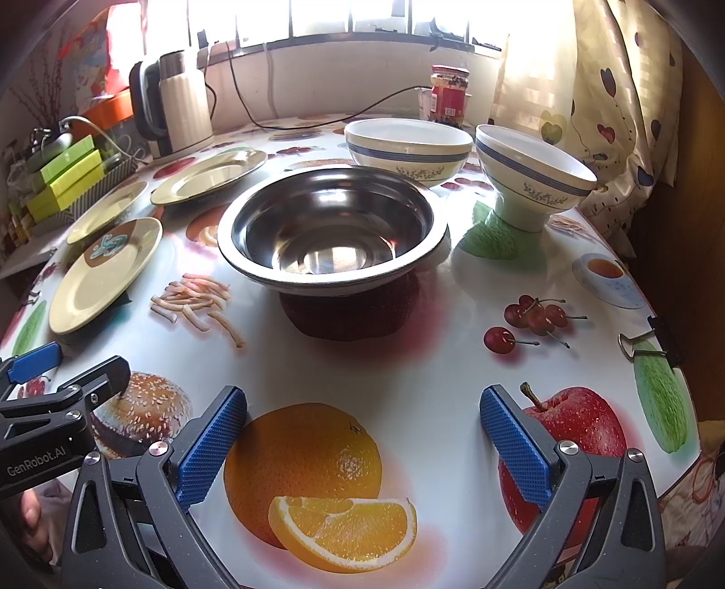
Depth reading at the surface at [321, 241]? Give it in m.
0.183 meters.

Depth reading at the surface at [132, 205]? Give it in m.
0.276 meters.

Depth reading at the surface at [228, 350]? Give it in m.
0.133 meters.

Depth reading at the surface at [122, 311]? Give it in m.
0.151 meters.

